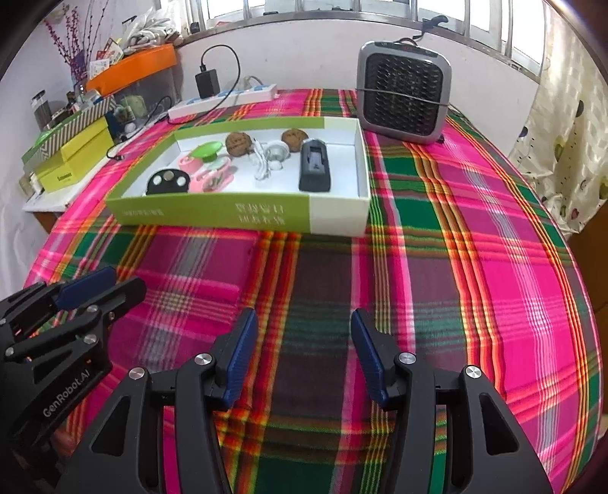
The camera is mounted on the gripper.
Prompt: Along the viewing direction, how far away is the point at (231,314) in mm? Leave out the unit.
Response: 133

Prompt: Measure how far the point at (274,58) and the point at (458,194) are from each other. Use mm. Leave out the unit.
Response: 551

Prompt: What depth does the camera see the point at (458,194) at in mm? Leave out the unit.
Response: 190

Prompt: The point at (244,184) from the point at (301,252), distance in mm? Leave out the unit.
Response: 97

